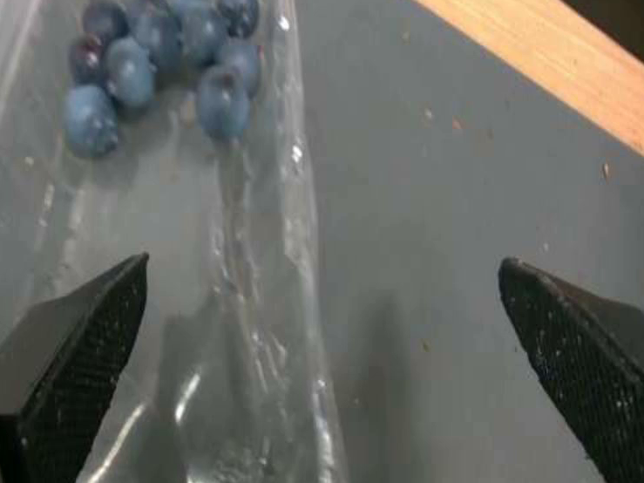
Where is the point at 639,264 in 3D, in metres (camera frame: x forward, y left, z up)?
(0.230, -0.162, -0.009)

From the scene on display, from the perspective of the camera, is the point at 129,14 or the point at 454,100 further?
the point at 454,100

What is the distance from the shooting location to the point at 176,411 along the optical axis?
0.431ft

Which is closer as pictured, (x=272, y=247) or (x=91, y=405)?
(x=91, y=405)

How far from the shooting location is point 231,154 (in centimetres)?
18.2

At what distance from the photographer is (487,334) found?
181 mm

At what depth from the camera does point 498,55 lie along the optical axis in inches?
11.28

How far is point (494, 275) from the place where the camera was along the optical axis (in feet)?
0.648

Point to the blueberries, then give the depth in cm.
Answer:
(159, 51), 17.8 cm

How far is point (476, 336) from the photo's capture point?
179 millimetres

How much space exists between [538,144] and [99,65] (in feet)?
0.755

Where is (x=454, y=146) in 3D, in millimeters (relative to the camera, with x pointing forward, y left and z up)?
(230, -69, 37)

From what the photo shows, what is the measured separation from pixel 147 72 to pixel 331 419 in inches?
5.08

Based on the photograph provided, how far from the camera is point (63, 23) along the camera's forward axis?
19.2 centimetres

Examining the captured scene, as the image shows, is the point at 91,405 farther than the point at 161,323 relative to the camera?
No

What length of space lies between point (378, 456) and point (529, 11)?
0.293 m

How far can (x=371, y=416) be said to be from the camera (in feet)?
0.495

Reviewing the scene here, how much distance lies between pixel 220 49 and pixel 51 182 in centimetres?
8.2
